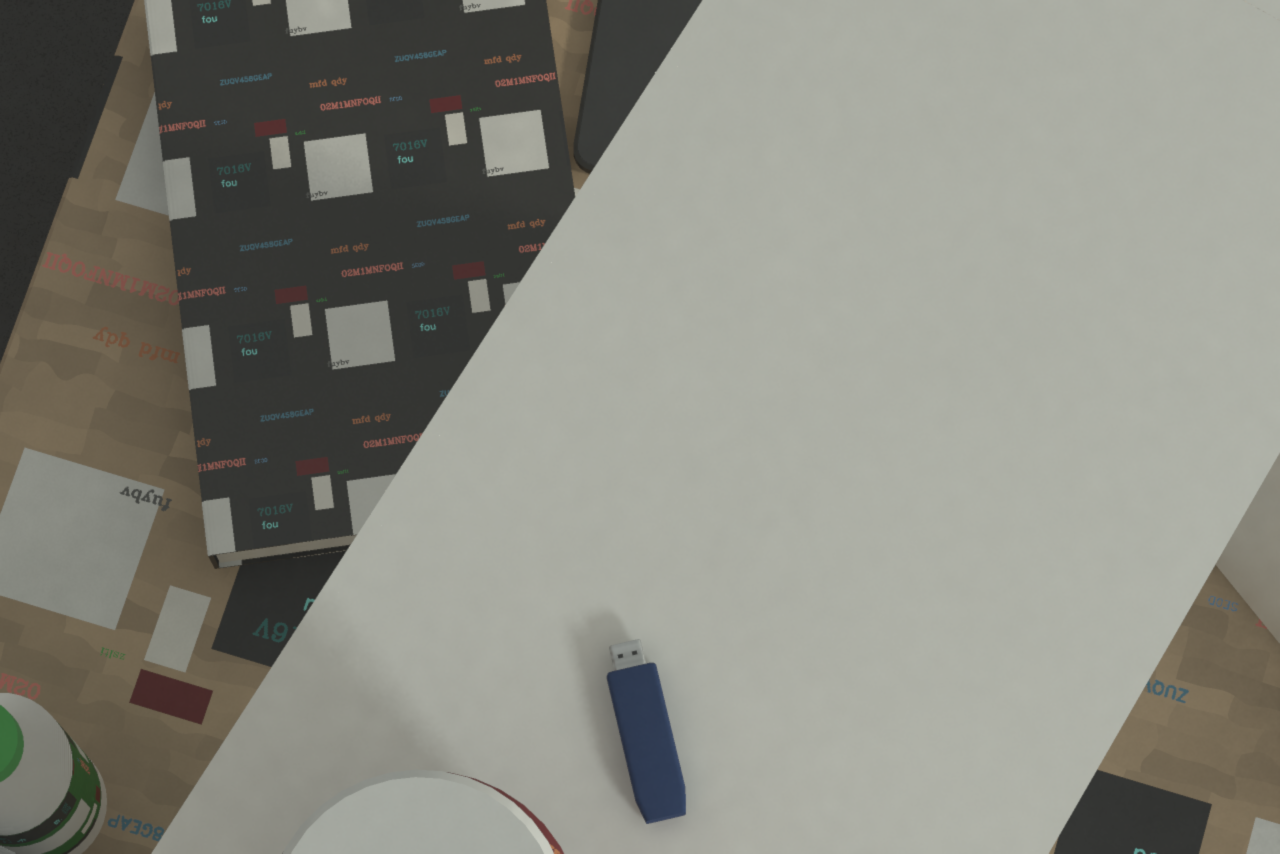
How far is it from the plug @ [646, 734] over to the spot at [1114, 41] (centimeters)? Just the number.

22.6

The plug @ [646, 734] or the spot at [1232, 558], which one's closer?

plug @ [646, 734]

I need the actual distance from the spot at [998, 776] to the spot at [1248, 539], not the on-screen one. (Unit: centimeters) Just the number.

47.7

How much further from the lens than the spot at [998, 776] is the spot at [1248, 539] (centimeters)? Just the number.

45.3

